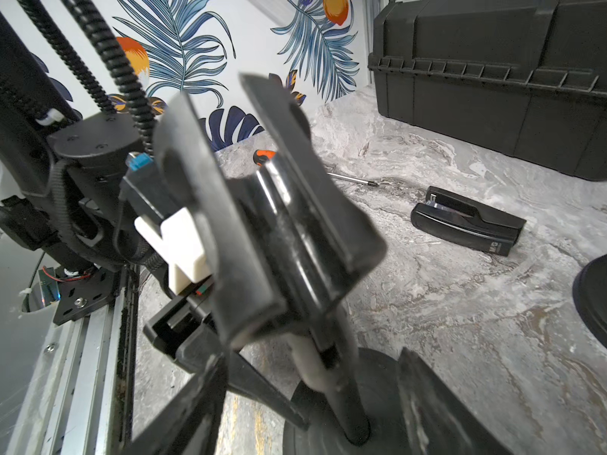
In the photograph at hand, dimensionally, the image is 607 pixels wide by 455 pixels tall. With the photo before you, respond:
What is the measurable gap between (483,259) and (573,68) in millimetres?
211

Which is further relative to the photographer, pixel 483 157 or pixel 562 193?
pixel 483 157

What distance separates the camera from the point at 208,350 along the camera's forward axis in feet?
0.496

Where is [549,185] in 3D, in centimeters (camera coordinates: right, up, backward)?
(31.0, 5.0, -30.5)

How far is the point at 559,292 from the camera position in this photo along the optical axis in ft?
0.717

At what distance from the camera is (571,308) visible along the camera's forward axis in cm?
20.8

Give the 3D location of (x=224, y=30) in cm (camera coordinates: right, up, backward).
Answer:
(-18.3, 43.1, -59.7)

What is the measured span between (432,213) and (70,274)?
49.9cm

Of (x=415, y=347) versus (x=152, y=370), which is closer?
(x=415, y=347)

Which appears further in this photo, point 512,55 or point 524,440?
point 512,55

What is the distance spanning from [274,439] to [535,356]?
20.9 centimetres

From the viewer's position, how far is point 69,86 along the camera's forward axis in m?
0.529

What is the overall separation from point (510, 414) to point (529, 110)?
1.058ft

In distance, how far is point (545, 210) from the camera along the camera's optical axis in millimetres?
282

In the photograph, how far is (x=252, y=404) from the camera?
21.8cm

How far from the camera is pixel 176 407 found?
0.070 meters

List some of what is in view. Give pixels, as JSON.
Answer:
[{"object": "clip", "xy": [277, 204]}]

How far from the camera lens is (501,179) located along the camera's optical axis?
0.332 meters
